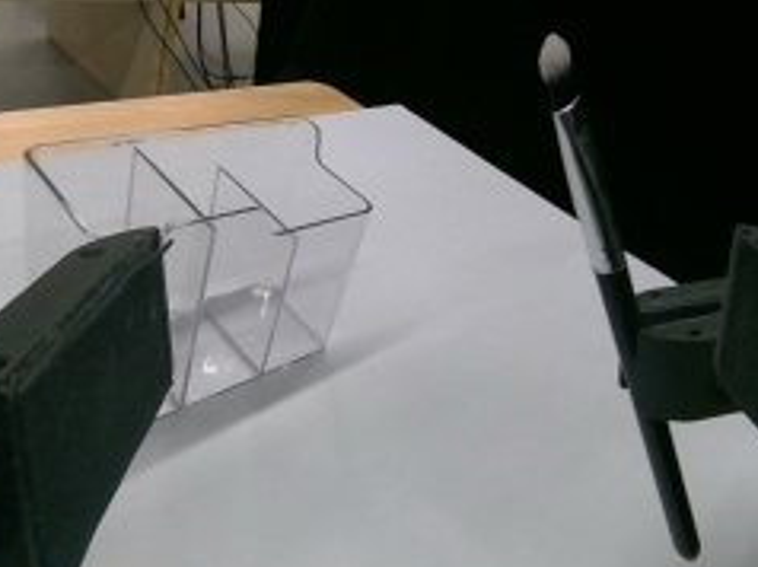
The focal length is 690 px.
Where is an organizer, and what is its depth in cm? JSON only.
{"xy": [256, 215], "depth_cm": 24.8}
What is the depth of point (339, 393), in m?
0.322
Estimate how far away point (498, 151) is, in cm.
124.7
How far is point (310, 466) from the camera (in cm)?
28.2
